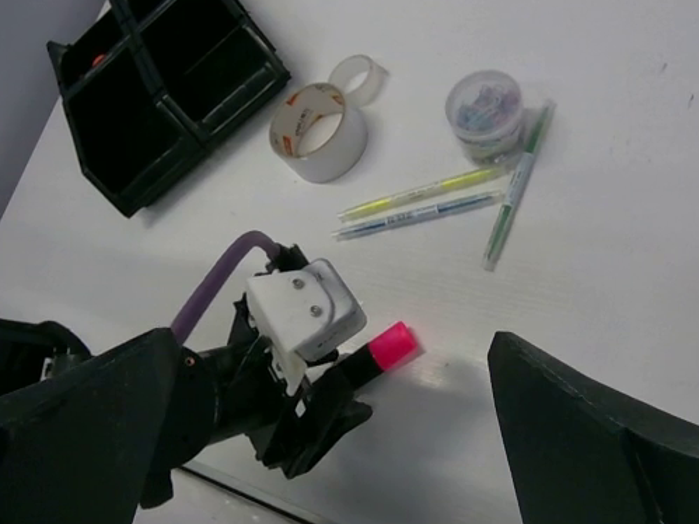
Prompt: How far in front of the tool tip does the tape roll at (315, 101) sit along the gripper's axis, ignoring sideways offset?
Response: 39.6 cm along the approach axis.

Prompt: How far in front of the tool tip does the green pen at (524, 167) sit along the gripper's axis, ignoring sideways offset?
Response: 26.5 cm along the approach axis.

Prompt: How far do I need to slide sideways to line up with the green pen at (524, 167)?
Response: Close to 14.2 cm right.

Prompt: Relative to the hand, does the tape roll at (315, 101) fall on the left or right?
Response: Left.

